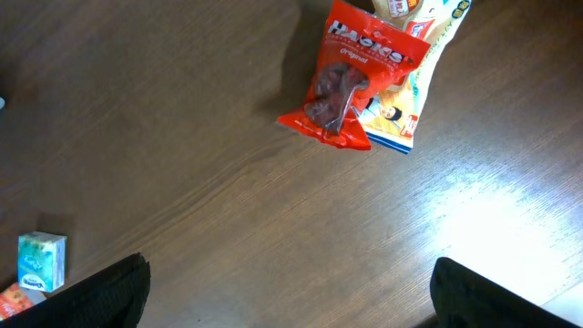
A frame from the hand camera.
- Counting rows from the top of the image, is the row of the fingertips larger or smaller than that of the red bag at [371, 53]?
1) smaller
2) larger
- 2
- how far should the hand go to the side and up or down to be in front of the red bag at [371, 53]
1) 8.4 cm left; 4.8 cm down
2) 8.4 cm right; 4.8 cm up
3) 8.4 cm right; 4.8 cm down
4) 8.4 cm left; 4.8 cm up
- 2
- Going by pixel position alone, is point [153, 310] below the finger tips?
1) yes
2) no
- 1
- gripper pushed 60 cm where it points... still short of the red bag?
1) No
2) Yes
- 1
